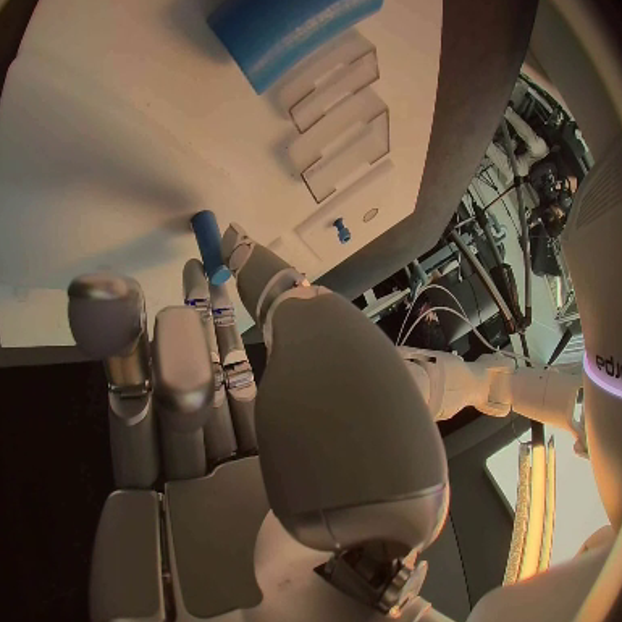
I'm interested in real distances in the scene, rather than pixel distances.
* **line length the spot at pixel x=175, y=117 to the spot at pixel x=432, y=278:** 165.9 centimeters
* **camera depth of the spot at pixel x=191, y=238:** 14.8 centimeters
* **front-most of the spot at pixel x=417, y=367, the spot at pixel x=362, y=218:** the spot at pixel x=362, y=218
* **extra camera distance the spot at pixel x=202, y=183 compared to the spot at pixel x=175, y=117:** 4.1 centimeters
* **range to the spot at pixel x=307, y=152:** 12.6 centimeters
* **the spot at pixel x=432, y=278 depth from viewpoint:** 144.3 centimeters
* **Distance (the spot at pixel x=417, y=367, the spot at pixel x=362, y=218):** 21.8 centimeters
